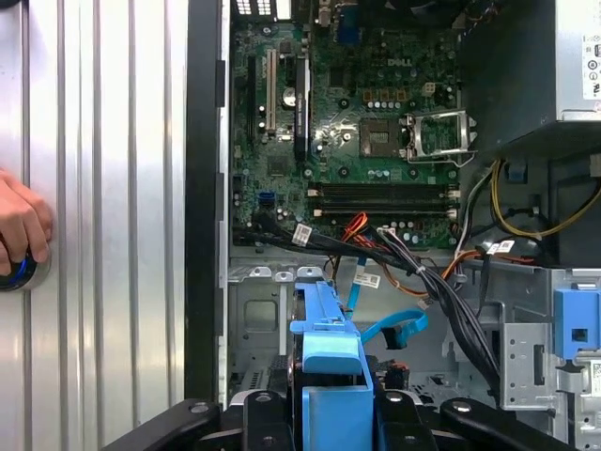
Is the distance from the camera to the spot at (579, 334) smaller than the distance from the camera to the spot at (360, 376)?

no

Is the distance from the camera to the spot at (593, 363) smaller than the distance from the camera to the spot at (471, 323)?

yes

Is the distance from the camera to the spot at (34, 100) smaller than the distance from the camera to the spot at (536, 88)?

no

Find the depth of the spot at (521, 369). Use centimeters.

26

